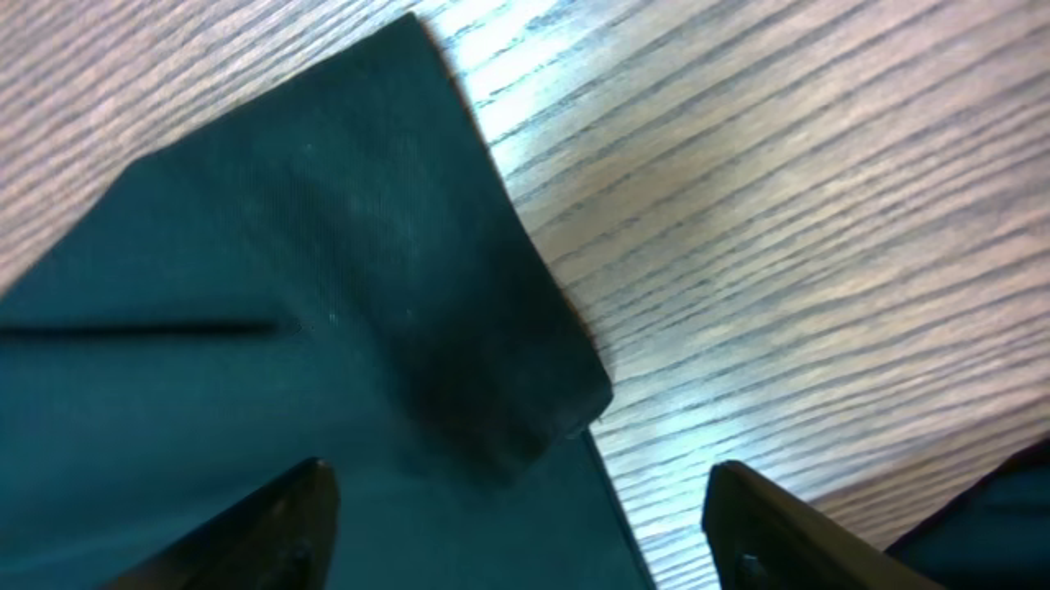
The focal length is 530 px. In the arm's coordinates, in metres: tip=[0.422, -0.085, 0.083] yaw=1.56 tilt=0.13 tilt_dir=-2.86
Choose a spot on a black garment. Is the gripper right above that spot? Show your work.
Black garment: pixel (292, 305)
Spot straight below the gripper: (531, 319)
Error right in the image ≈ -0.081 m
Error up in the image ≈ 0.003 m
Image right, in the arm's axes = (cos(yaw), sin(yaw)) = (cos(1.56), sin(1.56)) = (0.011, 1.000)
Image up, in the arm's axes = (-sin(yaw), cos(yaw)) = (-1.000, 0.011)
Move = error right × image right + error up × image up = -0.081 × (0.011, 1.000) + 0.003 × (-1.000, 0.011) = (-0.004, -0.081) m
Goal = tip + move = (0.422, -0.085) + (-0.004, -0.081) = (0.418, -0.166) m
Length of the move = √((-0.004)² + (-0.081)²) = 0.081 m
Lined up (within 0.02 m)? 0.081 ≥ 0.02, so no
